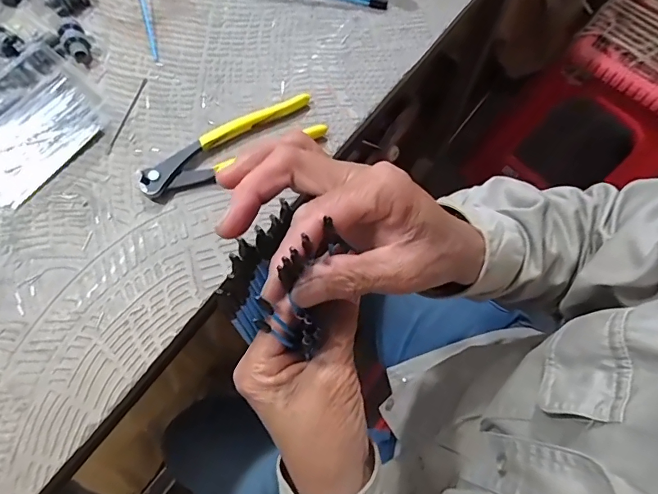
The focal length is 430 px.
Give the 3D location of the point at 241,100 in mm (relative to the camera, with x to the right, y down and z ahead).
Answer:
(-83, -138, 416)

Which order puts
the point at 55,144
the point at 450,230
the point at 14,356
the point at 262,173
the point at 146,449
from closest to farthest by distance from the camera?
the point at 262,173, the point at 450,230, the point at 14,356, the point at 55,144, the point at 146,449

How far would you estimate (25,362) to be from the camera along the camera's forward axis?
33.6 centimetres

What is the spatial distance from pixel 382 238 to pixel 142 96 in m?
0.319

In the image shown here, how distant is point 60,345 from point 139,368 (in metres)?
0.066

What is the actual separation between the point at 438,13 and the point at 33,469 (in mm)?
533

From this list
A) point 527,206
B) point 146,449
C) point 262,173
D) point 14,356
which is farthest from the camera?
point 146,449

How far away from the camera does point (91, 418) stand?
1.059 ft

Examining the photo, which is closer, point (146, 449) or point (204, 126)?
point (204, 126)

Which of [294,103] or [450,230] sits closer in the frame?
[450,230]

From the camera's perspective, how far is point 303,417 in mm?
210

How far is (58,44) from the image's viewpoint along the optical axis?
1.373ft

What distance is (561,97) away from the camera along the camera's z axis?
1.161m

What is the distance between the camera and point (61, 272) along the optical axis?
36.1 centimetres

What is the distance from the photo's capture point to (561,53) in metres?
0.998

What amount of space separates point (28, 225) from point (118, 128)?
11.5 cm

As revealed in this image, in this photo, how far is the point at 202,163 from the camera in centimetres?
39.0

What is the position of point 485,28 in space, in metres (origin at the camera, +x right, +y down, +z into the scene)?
(0.368, -0.510, 1.037)

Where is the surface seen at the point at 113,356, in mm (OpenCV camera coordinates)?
(-170, 86, 339)

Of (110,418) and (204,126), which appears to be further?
(204,126)

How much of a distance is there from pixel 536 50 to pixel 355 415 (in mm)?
1051

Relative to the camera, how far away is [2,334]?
13.54 inches

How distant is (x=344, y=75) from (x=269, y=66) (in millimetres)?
72
